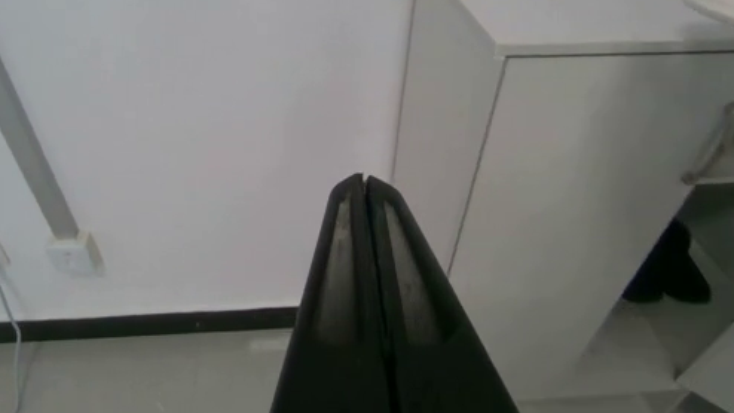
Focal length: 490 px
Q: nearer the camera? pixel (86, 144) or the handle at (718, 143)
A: the handle at (718, 143)
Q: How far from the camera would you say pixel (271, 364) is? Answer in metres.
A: 1.069 m
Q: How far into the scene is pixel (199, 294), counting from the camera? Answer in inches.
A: 41.3 in
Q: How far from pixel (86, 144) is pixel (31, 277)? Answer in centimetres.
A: 37.8 cm
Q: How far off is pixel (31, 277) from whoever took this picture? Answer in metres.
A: 0.935 m
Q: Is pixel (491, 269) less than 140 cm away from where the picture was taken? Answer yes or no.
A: yes
